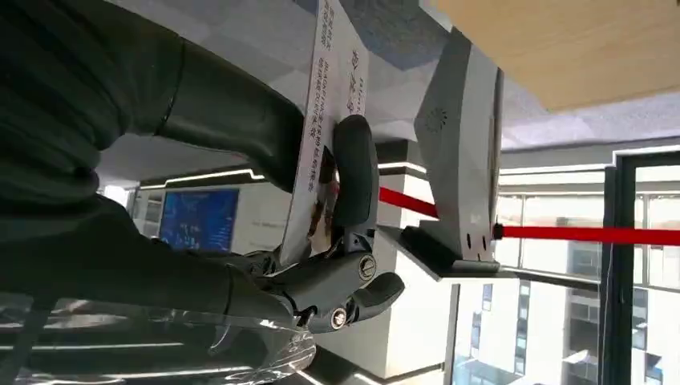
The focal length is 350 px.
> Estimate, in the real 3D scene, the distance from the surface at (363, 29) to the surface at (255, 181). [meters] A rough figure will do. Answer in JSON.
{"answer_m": 3.7}
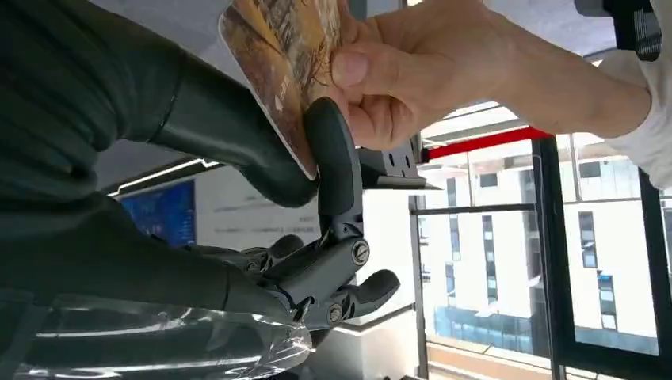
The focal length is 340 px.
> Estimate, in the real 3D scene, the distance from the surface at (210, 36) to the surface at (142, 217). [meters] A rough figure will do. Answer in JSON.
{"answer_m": 5.4}
